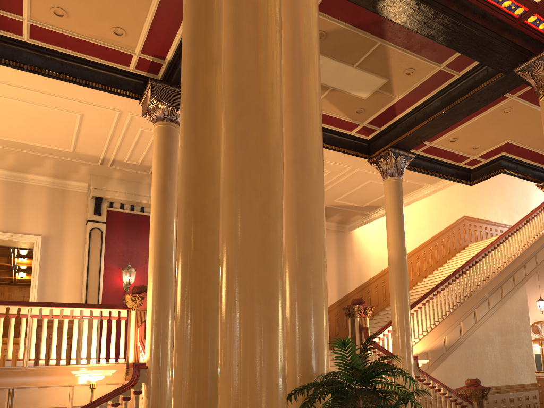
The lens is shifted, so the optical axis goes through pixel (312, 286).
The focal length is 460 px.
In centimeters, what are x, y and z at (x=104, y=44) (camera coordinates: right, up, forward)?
(-270, 315, 602)

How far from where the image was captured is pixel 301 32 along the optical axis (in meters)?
3.82

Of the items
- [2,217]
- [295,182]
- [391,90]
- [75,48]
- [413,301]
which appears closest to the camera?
[295,182]

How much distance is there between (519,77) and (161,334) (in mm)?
6074

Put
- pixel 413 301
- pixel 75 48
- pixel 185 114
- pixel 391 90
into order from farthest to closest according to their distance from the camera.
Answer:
pixel 413 301
pixel 391 90
pixel 75 48
pixel 185 114

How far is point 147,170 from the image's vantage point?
33.1 ft

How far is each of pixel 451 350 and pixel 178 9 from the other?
8.57 m

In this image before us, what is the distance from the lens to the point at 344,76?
272 inches

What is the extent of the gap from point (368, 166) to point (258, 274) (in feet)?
28.0

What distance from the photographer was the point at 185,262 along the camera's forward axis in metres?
3.05

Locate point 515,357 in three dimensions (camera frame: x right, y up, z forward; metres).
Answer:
(5.32, -1.83, 11.83)

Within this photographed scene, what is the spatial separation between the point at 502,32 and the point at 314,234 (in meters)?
4.35

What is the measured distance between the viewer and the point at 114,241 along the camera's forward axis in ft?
34.7

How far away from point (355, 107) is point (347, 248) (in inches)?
272

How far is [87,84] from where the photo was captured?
643cm

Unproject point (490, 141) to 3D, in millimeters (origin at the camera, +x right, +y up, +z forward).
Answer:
(3546, 2856, 9114)

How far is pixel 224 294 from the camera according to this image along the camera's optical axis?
7.65 feet

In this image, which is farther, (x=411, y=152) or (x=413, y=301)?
(x=413, y=301)

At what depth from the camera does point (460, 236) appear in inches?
681

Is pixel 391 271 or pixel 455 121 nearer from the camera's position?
pixel 455 121

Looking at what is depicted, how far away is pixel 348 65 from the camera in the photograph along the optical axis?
663cm

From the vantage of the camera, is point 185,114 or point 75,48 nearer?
point 185,114

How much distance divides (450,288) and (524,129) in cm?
379
